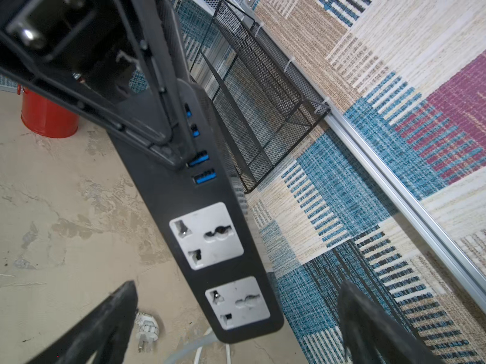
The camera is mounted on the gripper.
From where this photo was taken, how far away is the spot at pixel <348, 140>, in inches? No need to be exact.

17 inches

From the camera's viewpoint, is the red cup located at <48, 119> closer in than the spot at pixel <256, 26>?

yes

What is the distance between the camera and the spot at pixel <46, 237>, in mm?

328 millimeters

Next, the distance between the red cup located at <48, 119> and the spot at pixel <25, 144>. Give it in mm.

60 millimeters

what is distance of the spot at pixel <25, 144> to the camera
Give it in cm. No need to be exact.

39 centimeters

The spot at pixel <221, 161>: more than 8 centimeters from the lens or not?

yes

